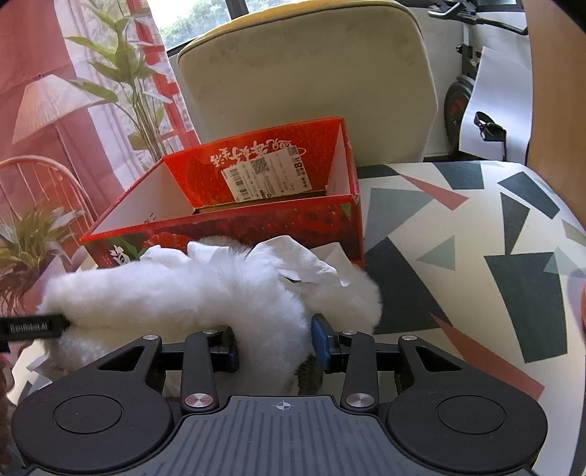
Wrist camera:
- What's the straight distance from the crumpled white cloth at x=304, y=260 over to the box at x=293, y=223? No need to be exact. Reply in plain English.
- Looks like 6 centimeters.
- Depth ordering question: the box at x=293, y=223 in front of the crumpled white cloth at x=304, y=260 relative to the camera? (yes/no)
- no
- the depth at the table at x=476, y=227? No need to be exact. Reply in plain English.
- Looks like 30 centimeters.
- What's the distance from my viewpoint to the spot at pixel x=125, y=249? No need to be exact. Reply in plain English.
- Maybe 25 centimeters.
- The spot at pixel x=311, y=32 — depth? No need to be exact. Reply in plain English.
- Roughly 29 centimeters from the viewpoint.
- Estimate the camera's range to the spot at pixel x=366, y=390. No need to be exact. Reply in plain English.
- Its depth is about 6 centimeters.
